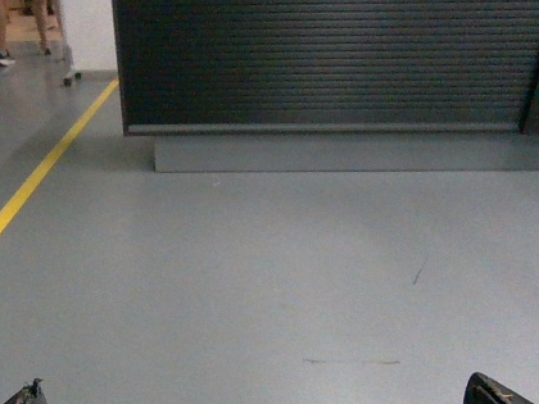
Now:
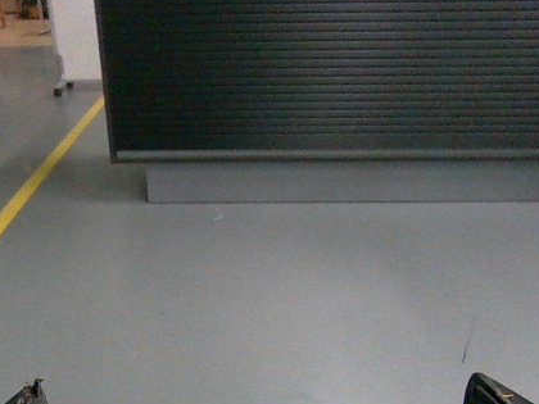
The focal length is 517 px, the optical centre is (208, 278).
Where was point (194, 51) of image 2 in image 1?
[198, 37]
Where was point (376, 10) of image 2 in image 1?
[354, 2]
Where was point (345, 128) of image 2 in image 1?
[329, 105]
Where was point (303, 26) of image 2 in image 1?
[292, 15]
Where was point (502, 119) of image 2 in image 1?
[465, 97]
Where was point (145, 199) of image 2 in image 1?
[153, 169]
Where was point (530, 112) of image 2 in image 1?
[489, 90]
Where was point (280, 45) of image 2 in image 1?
[272, 32]
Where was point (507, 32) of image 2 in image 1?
[466, 21]
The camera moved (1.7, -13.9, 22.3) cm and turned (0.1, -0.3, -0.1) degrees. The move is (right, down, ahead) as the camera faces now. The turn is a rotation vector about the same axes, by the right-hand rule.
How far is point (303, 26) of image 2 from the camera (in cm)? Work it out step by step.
In image 1: (292, 15)
Lens distortion: small
With the camera's turn undone = (292, 15) rotated by (-0.1, 0.3, 0.1) degrees = (295, 16)
Disparity in y = 16 - 26 = -10 px
Pixels from centre = 16 - 278 = -262 px
Depth = (focal length * move down - pixels from centre * move ahead) / disparity = (517 * (-13.9) - (-262) * 22.3) / (-10) = (-7186.3 - (-5842.6)) / (-10) = -1343.7 / (-10) = 134.4 cm
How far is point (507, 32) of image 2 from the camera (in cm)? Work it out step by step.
In image 1: (466, 21)
Lens distortion: small
With the camera's turn undone = (466, 21) rotated by (-0.1, 0.3, 0.1) degrees = (470, 22)
Disparity in x = 470 - 507 = -37 px
Pixels from centre = 470 - 208 = 262 px
Depth = (focal length * move right - pixels from centre * move ahead) / disparity = (517 * 1.7 - 262 * 22.3) / (-37) = (878.9 - 5842.6) / (-37) = -4963.7 / (-37) = 134.2 cm
